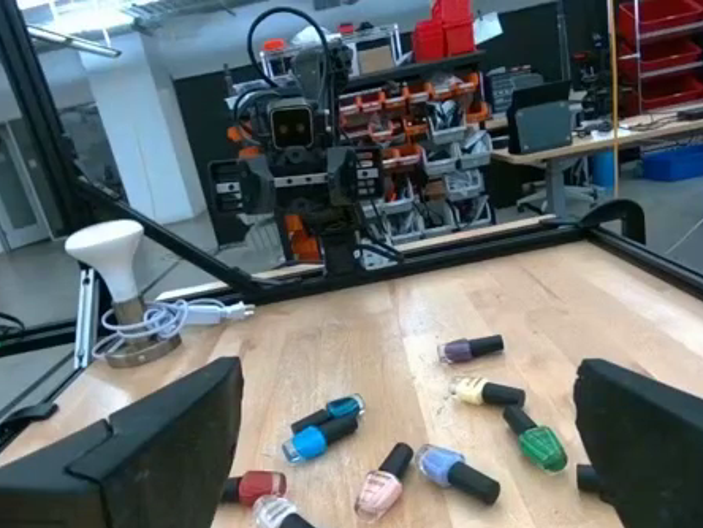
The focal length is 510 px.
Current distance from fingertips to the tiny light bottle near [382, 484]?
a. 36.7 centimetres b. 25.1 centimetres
b. 25.1 centimetres
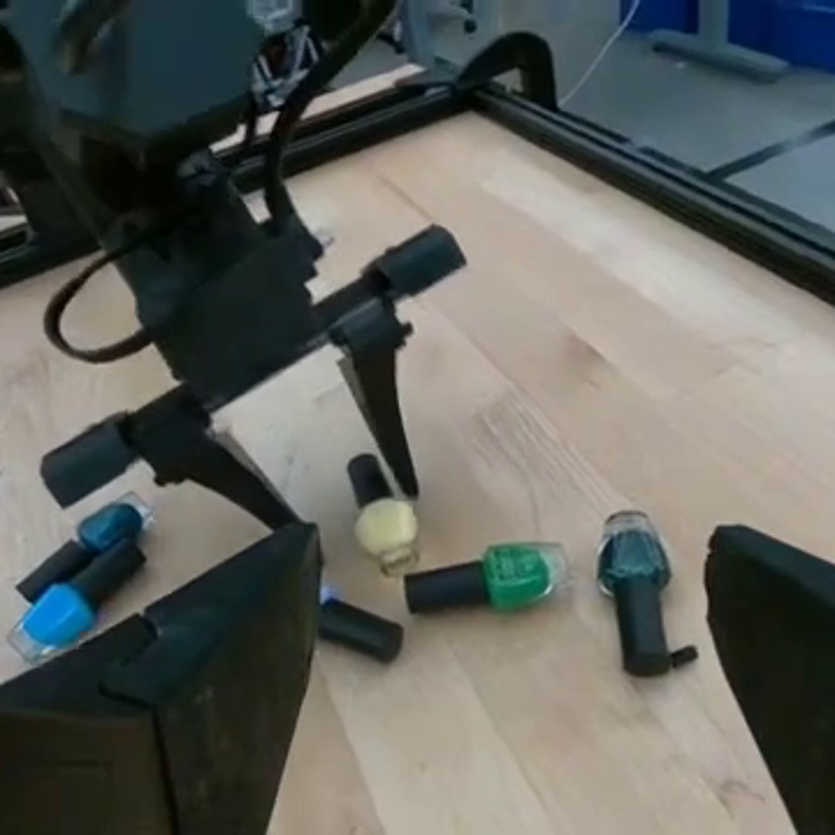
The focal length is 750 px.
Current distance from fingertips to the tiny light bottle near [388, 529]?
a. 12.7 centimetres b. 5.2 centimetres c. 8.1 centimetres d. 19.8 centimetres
d. 19.8 centimetres
